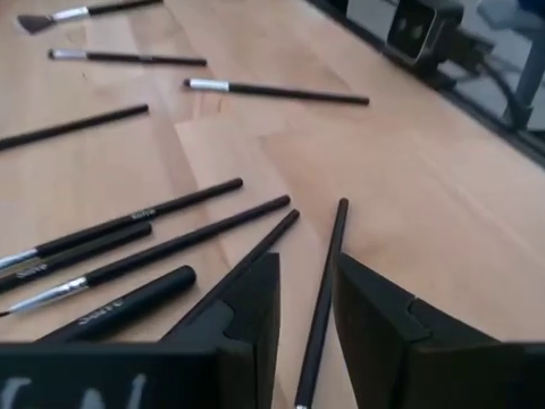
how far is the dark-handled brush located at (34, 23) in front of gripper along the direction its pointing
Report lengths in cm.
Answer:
31.0 centimetres
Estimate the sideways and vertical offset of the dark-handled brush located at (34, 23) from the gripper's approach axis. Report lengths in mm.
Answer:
left 251 millimetres and up 105 millimetres
